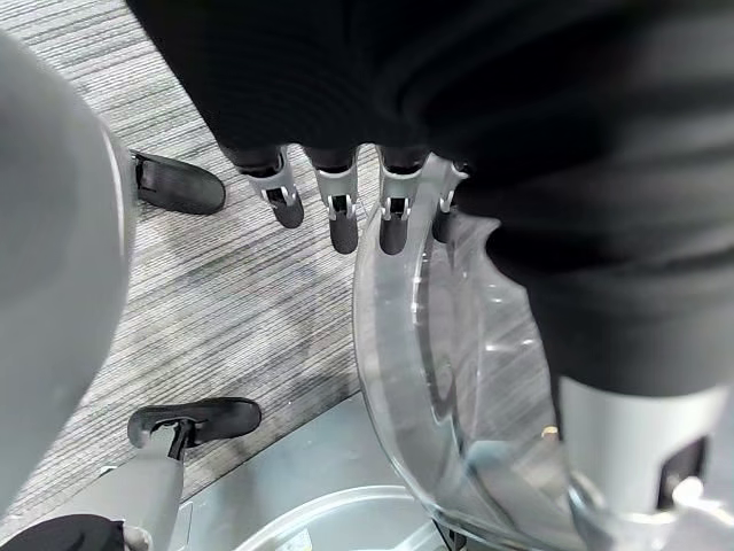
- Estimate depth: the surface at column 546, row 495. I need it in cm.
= 19.1
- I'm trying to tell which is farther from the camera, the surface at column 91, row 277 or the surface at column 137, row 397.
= surface at column 137, row 397
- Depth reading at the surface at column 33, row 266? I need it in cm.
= 14.1
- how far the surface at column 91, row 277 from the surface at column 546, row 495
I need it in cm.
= 25.7
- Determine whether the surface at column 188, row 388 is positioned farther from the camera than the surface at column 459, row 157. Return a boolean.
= True
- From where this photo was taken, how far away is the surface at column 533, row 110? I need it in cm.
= 4.8
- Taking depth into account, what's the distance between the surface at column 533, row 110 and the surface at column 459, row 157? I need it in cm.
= 1.6
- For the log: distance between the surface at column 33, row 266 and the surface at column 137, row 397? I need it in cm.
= 43.0
